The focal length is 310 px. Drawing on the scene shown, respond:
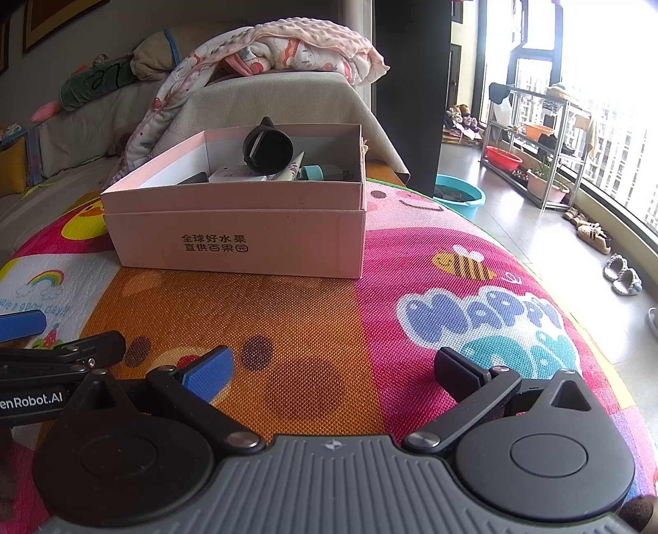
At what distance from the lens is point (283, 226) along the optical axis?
183mm

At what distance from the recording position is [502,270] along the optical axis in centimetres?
22.0

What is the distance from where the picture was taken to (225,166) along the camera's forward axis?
33.7 cm

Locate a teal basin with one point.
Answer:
(461,195)

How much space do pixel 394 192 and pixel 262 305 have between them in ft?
0.678

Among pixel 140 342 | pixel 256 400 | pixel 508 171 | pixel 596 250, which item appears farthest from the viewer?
pixel 508 171

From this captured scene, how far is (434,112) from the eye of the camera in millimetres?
879

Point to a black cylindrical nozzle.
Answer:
(267, 150)

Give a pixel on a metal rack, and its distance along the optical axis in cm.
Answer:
[558,155], 140.3 cm

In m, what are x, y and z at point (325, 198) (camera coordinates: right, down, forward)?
(-0.005, -0.045, 0.171)

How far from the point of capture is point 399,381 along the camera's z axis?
5.60 inches

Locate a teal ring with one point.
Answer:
(313,171)

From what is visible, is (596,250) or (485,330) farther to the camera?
(596,250)

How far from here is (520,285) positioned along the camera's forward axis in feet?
0.684

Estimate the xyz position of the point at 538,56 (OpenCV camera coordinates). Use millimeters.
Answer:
(1707, -1837, 1604)

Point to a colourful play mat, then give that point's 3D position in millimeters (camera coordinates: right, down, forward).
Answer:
[411,296], at (50, 12, 190)

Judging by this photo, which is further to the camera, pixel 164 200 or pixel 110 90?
pixel 110 90

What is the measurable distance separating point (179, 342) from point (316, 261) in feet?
0.327

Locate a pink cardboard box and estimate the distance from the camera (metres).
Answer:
(247, 242), 0.192 metres

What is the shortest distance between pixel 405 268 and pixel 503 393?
0.489 ft

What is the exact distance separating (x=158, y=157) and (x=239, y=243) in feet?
0.495

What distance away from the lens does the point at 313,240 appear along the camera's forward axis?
18.7 centimetres

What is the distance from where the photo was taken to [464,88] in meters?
2.857
